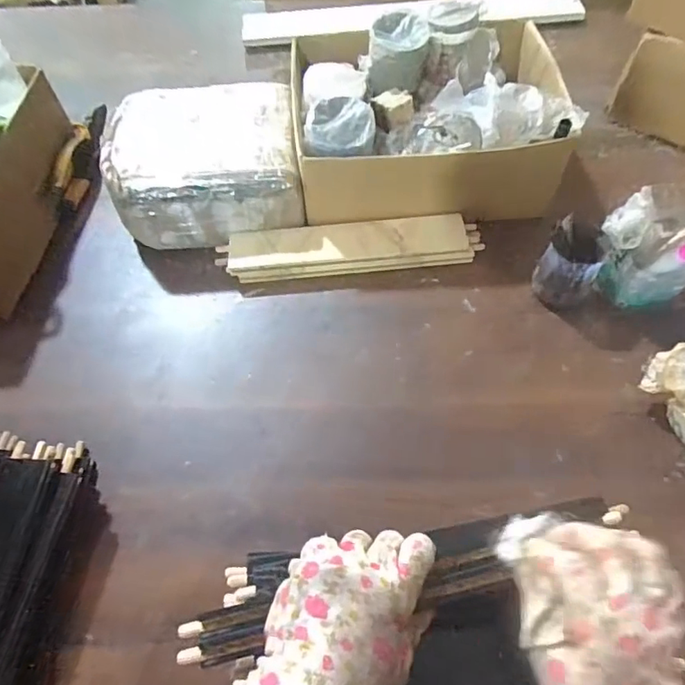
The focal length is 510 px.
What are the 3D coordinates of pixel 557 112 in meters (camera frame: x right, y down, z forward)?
(0.246, -0.264, 0.580)

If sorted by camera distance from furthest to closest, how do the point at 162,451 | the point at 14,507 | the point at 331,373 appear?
the point at 331,373 > the point at 162,451 > the point at 14,507

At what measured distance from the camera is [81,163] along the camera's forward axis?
0.682 m

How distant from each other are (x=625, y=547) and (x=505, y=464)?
212mm

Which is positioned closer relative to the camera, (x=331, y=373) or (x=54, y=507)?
(x=54, y=507)

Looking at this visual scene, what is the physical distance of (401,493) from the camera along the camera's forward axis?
0.518m

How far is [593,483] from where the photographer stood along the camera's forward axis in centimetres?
48.1

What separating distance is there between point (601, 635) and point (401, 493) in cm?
25.9

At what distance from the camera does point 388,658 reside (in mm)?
289

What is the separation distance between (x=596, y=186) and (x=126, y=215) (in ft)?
1.979

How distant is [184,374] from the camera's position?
21.65 inches

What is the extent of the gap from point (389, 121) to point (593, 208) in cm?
29.1

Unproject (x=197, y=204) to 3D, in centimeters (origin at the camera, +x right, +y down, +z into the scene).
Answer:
(-16.5, -15.8, 57.7)

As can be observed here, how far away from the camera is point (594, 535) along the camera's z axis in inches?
11.96

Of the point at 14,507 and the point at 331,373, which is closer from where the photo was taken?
the point at 14,507

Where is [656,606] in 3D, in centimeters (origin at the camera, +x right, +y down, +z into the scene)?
(17.5, 14.7, 28.3)

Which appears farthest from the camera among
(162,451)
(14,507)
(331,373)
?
(331,373)

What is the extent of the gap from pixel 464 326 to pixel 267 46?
60.7 cm

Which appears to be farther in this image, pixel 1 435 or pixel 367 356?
pixel 367 356

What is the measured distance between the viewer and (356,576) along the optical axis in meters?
0.308

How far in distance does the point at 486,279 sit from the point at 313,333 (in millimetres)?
223

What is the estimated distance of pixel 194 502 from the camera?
1.607 feet

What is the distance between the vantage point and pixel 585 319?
567mm
